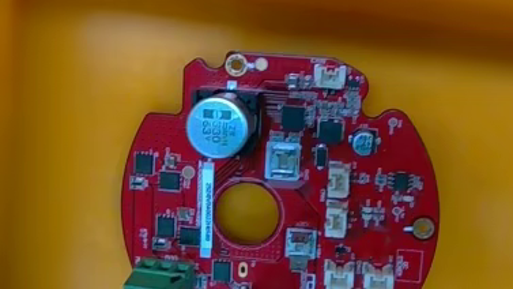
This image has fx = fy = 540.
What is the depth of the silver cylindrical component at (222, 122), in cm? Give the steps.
Actual size ≈ 1.7 cm
Opposite edges: (195, 149), (242, 103)
Size in the image = √((242 − 195)² + (149 − 103)²) = 66 px
Depth = focal length × actual size / size in the image = 540 × 1.7 / 66 = 13.9 cm
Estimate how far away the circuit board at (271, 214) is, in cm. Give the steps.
Actual size ≈ 9.1 cm
Opposite edges: (122, 203), (437, 227)
Size in the image = √((437 − 122)² + (227 − 203)²) = 316 px
Depth = focal length × actual size / size in the image = 540 × 9.1 / 316 = 15.6 cm
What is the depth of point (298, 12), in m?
0.153
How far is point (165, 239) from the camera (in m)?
0.156
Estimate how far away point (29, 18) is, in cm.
14.8
